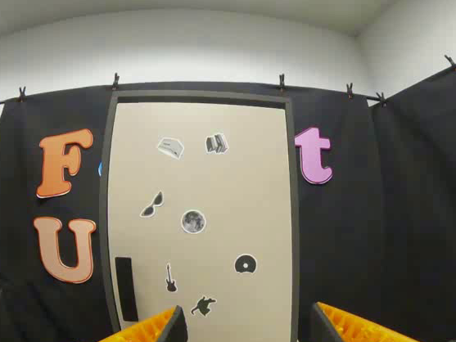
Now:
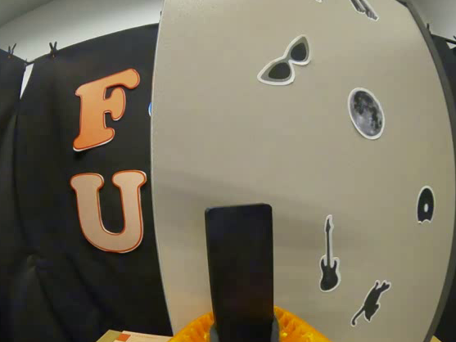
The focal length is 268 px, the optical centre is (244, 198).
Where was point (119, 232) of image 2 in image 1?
[73, 267]
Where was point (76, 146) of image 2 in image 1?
[39, 194]
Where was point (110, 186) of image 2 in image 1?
[67, 229]
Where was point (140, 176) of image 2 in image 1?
[90, 224]
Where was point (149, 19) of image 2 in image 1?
[103, 78]
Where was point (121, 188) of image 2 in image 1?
[75, 232]
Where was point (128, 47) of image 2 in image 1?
[85, 105]
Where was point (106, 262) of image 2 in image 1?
[61, 289]
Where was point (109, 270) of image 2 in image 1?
[64, 296]
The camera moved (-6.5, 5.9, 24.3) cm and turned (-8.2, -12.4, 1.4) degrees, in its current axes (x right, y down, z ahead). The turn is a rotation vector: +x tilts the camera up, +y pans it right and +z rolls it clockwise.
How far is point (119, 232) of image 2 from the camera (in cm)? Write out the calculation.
In image 1: (73, 267)
Lens distortion: too large to triangulate
Estimated depth ≈ 75.3 cm
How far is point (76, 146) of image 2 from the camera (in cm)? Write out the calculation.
In image 1: (39, 194)
Lens distortion: too large to triangulate
Estimated depth ≈ 77.2 cm
